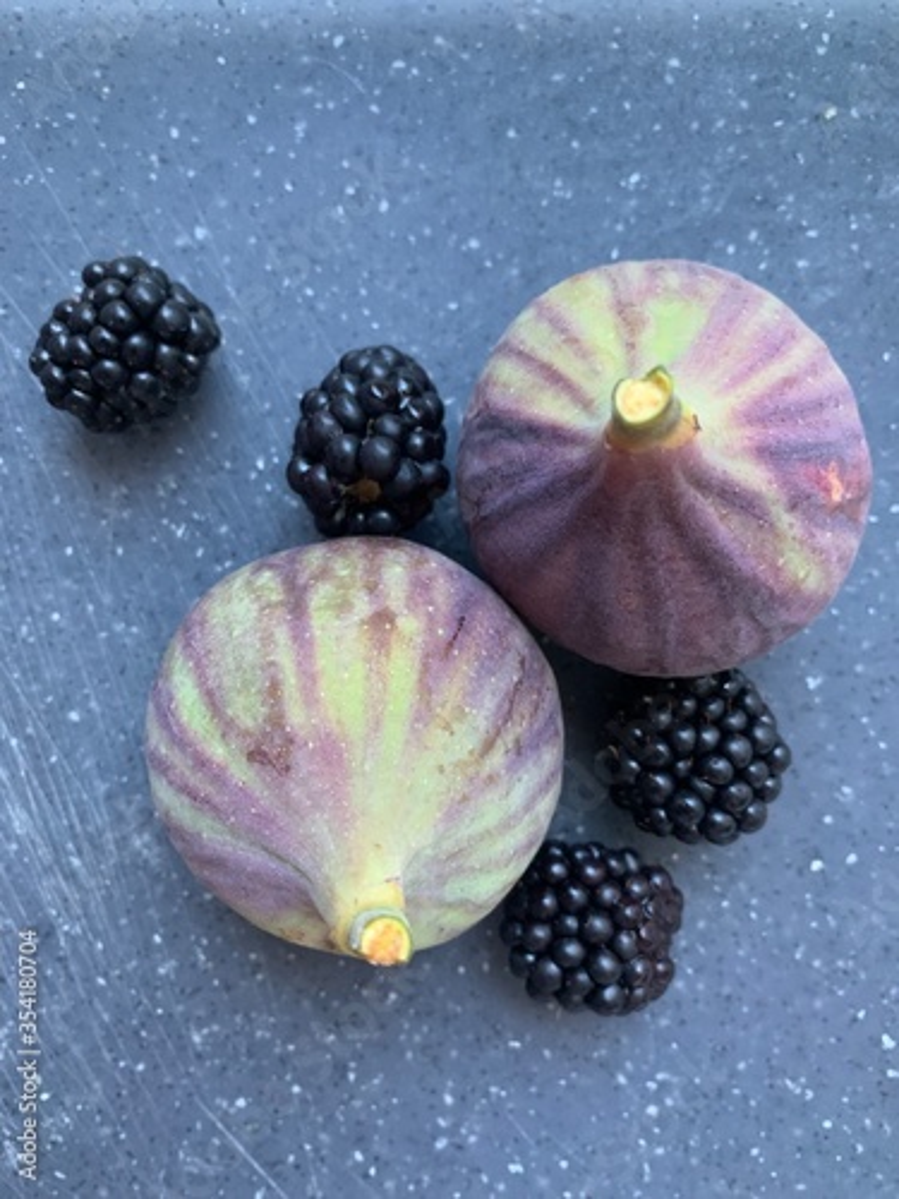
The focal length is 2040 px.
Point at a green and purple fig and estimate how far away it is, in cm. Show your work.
Position in the image: (353, 744)
Endpoints: (214, 586), (492, 907)
Size in pixels = sqrt((492 - 214)**2 + (907 - 586)**2) = 425 px
Actual size ~ 5.1 cm
Depth = focal length * actual size / size in pixels = 2040 * 5.1 / 425 = 24.5 cm
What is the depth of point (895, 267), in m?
0.297
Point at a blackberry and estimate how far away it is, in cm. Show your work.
Position in the image: (696, 758)
Endpoints: (600, 773), (787, 746)
Size in pixels = sqrt((787 - 600)**2 + (773 - 746)**2) = 189 px
Actual size ~ 2.5 cm
Depth = focal length * actual size / size in pixels = 2040 * 2.5 / 189 = 27.0 cm
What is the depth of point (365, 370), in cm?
26.6
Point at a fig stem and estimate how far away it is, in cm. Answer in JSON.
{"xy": [648, 413], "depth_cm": 22.8}
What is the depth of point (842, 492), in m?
0.248
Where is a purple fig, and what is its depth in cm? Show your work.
Position in the image: (662, 468)
Endpoints: (542, 296), (787, 636)
Size in pixels = sqrt((787 - 542)**2 + (636 - 296)**2) = 419 px
Actual size ~ 5.0 cm
Depth = focal length * actual size / size in pixels = 2040 * 5.0 / 419 = 24.3 cm
